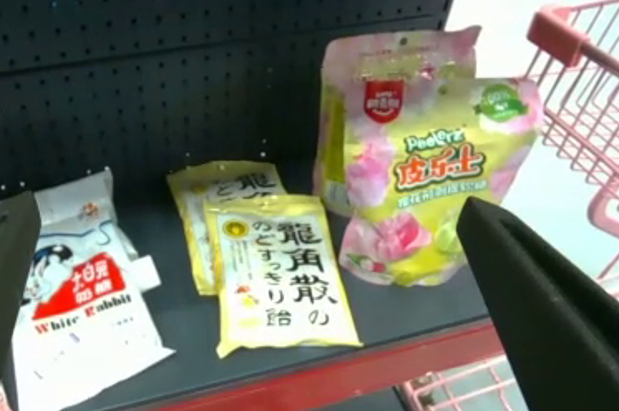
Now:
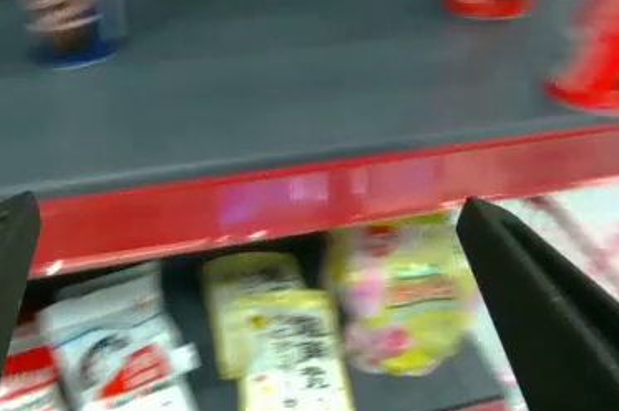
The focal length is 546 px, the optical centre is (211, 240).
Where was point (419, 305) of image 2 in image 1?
[435, 187]
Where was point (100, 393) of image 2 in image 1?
[35, 312]
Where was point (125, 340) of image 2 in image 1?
[67, 252]
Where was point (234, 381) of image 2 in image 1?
[213, 296]
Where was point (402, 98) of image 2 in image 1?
out of view
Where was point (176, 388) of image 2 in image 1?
[134, 304]
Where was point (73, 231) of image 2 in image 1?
out of view
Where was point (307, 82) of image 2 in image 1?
out of view
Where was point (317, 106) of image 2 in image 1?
out of view
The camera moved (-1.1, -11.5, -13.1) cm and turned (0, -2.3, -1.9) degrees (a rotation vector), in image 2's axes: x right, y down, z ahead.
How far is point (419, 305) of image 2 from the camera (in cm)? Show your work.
Match in image 1: (435, 187)
Lens distortion: small
Corrected for the turn = (435, 187) rotated by (0, 2.3, 1.9) degrees = (463, 194)
Disparity in y = 194 - 305 = -111 px
Pixels from centre = 194 - 240 = -46 px
Depth = (focal length · move down - pixels from centre · move ahead) / disparity = (546 · (-11.5) - (-46) · (-13.1)) / (-111) = (-6279 - 602.6) / (-111) = -6881.6 / (-111) = 62.0 cm
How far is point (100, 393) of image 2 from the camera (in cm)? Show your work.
Match in image 1: (35, 312)
Lens distortion: small
Corrected for the turn = (35, 312) rotated by (0, 2.3, 1.9) degrees = (57, 306)
Disparity in y = 306 - 393 = -87 px
Pixels from centre = 306 - 240 = 66 px
Depth = (focal length · move down - pixels from centre · move ahead) / disparity = (546 · (-11.5) - 66 · (-13.1)) / (-87) = (-6279 - (-864.6)) / (-87) = -5414.4 / (-87) = 62.2 cm
